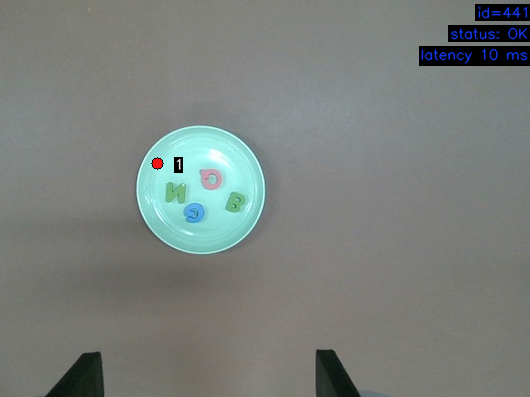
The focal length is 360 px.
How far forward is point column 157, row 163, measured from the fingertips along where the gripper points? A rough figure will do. 42 cm.
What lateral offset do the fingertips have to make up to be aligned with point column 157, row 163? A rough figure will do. 10 cm left.
